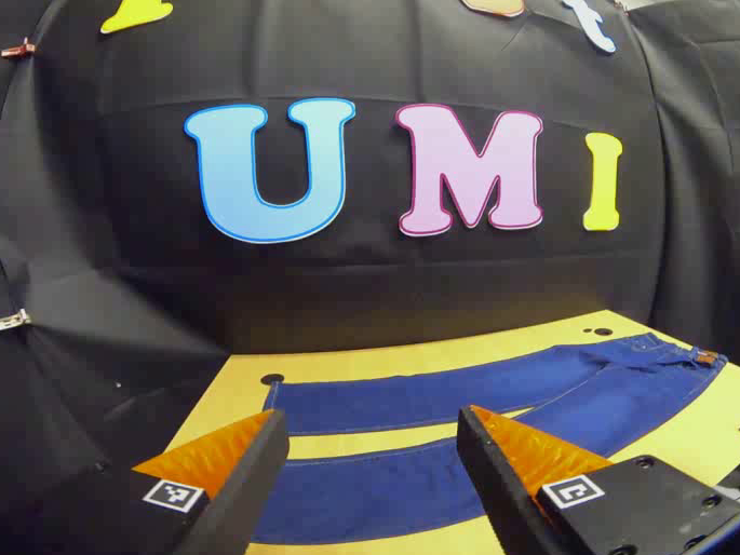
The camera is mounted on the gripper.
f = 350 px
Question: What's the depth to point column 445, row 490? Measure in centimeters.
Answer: Roughly 34.9 cm

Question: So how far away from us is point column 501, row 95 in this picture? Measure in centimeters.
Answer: Roughly 63.9 cm

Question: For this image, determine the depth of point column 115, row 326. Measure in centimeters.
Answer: Roughly 61.6 cm

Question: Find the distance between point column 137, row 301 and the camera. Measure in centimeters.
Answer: Roughly 65.2 cm

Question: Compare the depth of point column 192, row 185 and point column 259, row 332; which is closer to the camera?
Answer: Point column 192, row 185

